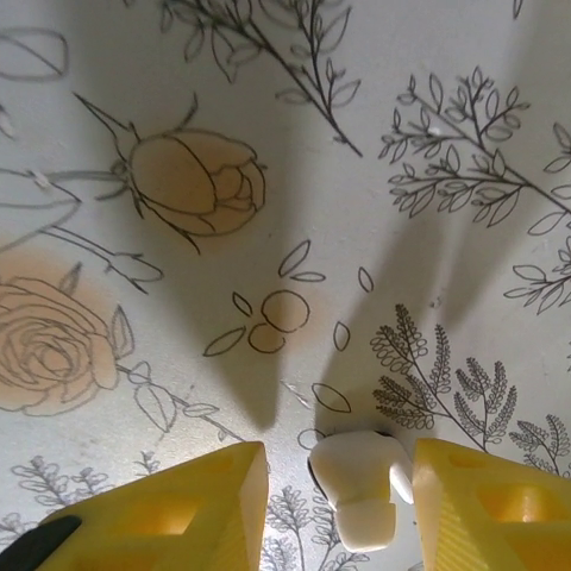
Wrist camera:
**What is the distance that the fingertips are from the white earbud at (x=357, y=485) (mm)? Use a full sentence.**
Distance from the claw tips to the white earbud at (x=357, y=485) is estimated at 5 mm.

